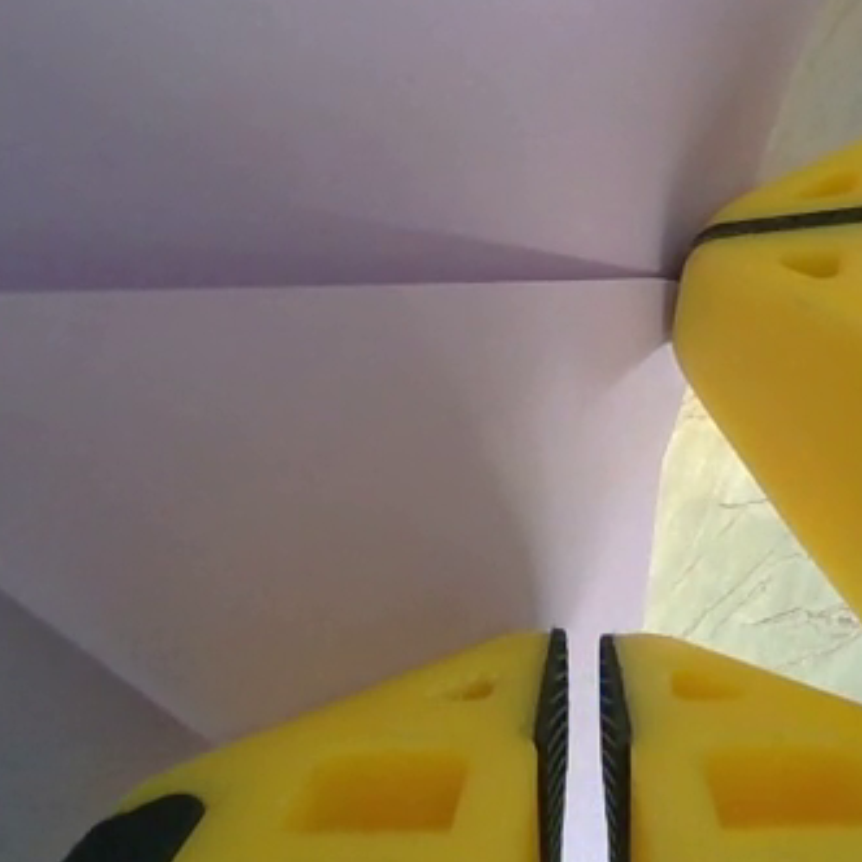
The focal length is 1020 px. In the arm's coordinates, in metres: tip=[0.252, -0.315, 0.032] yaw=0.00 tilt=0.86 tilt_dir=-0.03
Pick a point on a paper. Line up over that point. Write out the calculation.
Paper: pixel (229, 14)
Where the gripper would land: (474, 611)
Gap right in the image ≈ -0.017 m
Gap up in the image ≈ 0.061 m
Image right, in the arm's axes = (cos(yaw), sin(yaw)) = (cos(0.00), sin(0.00)) = (1.000, 0.000)
Image up, in the arm's axes = (-sin(yaw), cos(yaw)) = (0.000, 1.000)
Move = gap right · image right + gap up · image up = -0.017 · (1.000, 0.000) + 0.061 · (0.000, 1.000) = (-0.017, 0.061) m
Goal = tip + move = (0.252, -0.315) + (-0.017, 0.061) = (0.235, -0.254) m
Distance to move = √((-0.017)² + 0.061²) = 0.063 m
Lined up before moving (within 0.02 m)? 0.063 ≥ 0.02, so no
